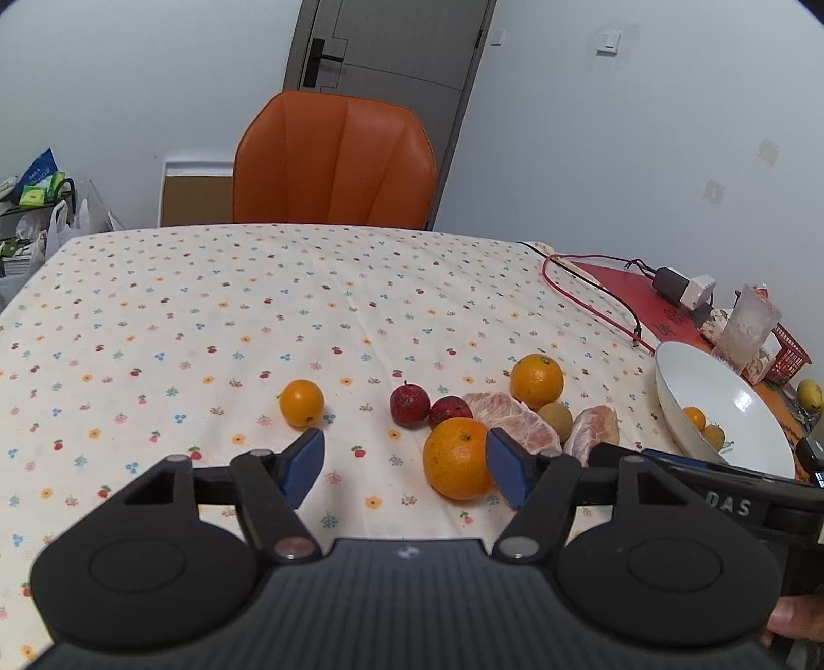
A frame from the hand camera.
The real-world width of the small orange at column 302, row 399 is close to 25 mm.
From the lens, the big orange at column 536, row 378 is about 255 mm away.
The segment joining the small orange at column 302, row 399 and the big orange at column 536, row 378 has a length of 156 mm.
